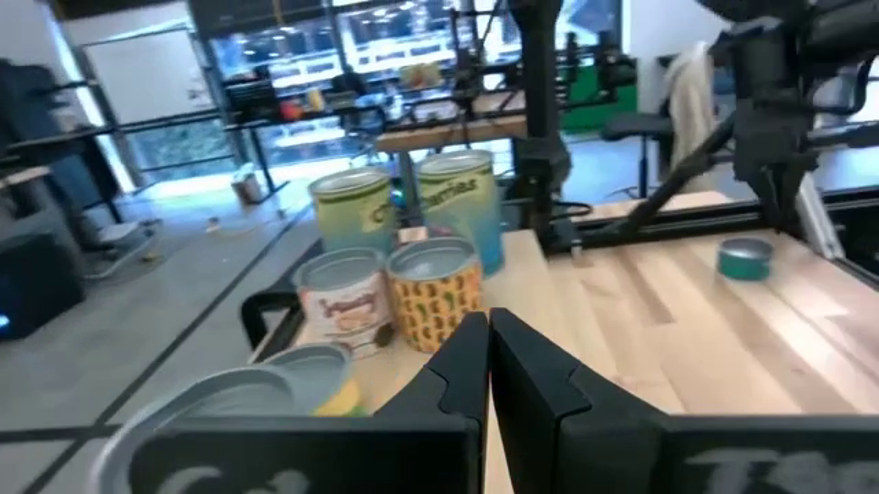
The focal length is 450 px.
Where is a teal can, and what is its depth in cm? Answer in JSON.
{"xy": [456, 173], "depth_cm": 34.1}
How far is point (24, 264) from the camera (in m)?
2.573
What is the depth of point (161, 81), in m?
4.361
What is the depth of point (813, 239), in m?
0.604
